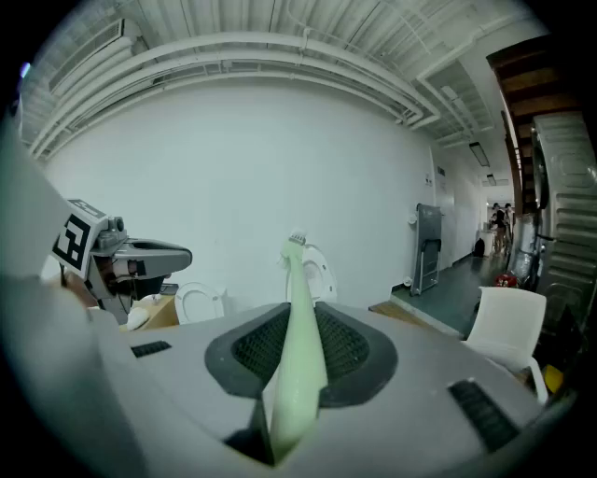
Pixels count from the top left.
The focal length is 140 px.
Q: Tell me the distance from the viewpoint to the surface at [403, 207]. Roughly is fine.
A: In this image, the depth of the surface at [403, 207] is roughly 148 centimeters.
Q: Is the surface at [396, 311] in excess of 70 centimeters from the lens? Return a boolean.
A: True
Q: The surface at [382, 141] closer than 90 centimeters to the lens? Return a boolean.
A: False
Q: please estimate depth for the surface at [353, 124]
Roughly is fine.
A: The camera is separated from the surface at [353, 124] by 122 centimeters.
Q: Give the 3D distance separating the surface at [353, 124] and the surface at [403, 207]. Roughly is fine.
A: The segment joining the surface at [353, 124] and the surface at [403, 207] has a length of 112 centimeters.
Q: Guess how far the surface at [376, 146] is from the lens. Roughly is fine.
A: The camera is separated from the surface at [376, 146] by 131 centimeters.
